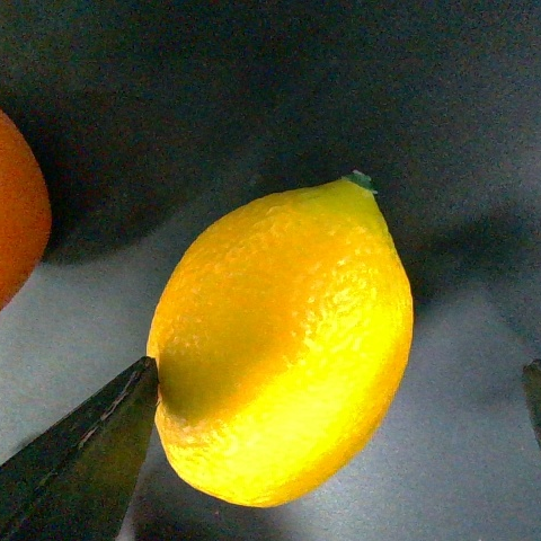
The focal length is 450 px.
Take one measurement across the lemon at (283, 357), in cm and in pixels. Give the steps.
Physical size ≈ 6.5 cm
Edges: (248, 204), (313, 489)
Size in pixels = √((313 − 248)² + (489 − 204)²) = 292 px
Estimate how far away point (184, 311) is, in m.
0.095
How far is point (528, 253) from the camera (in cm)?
12.5
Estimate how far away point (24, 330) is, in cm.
21.0
